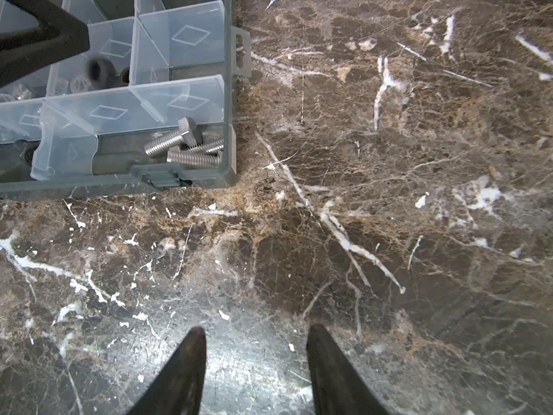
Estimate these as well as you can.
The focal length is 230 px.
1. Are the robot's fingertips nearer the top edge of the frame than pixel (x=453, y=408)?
yes
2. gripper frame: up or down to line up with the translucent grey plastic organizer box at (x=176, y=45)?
up
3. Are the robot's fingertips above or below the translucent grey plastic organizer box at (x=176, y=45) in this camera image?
below
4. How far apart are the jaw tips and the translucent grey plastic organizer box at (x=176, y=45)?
roughly 24.0 centimeters
